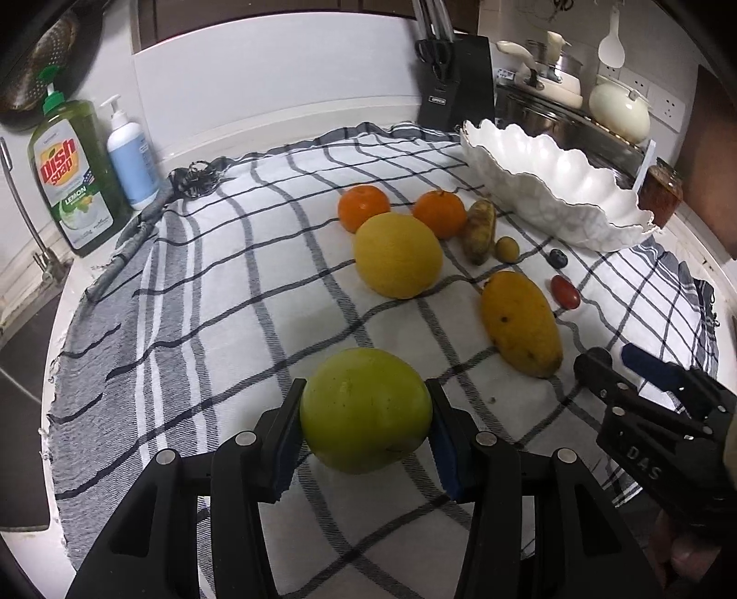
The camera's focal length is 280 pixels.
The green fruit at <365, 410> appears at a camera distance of 8.2 cm.
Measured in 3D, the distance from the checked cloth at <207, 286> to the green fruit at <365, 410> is 18.5 cm.
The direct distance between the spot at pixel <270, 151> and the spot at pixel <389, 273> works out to 34.4 cm.
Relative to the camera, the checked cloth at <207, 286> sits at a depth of 20.5 cm.
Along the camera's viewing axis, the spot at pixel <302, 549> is 10.0 cm out.
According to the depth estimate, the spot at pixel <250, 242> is 23.9 cm from the camera.
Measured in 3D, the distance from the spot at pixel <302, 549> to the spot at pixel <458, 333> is 15.8 cm.
